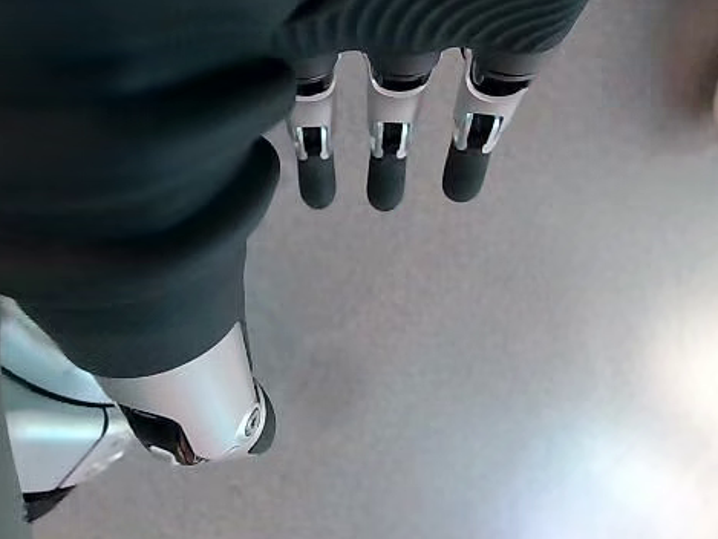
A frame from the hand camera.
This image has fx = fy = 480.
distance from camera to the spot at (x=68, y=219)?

Its depth is about 64 mm.

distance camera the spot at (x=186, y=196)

Looks like 69 mm.

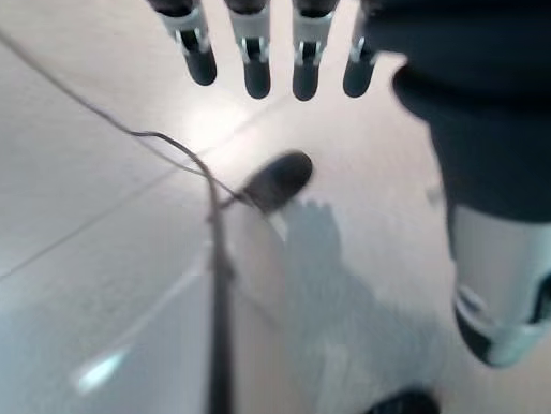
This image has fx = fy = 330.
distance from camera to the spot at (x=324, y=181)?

Its depth is about 565 mm.

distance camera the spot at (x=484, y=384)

Looks like 552 mm.

